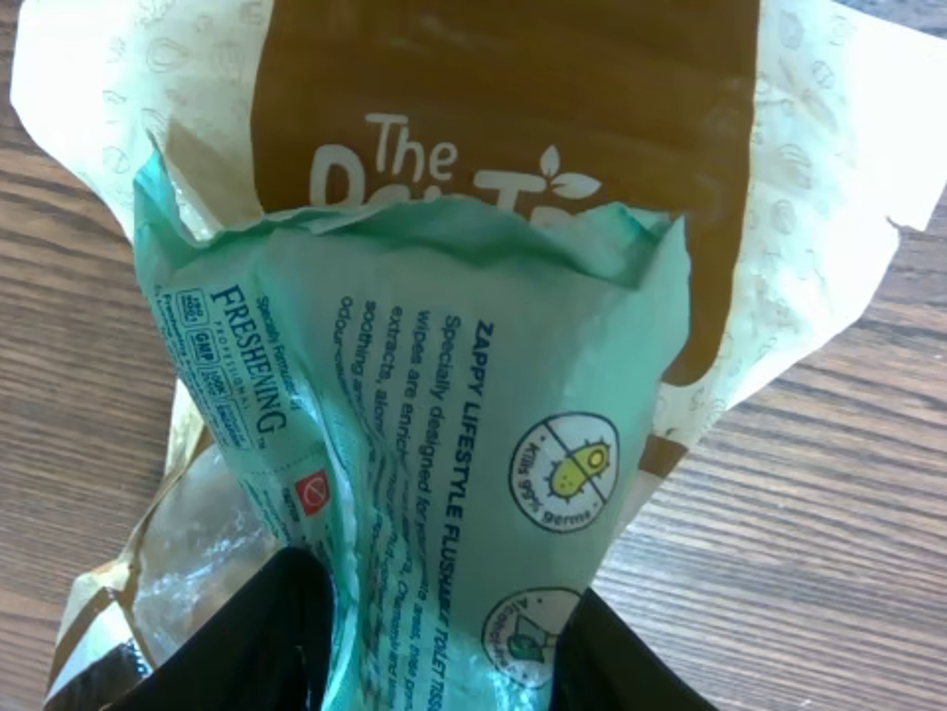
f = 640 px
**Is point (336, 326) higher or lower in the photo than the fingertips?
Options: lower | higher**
higher

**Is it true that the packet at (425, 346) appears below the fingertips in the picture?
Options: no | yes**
no

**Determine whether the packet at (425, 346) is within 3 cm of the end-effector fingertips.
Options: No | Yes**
No

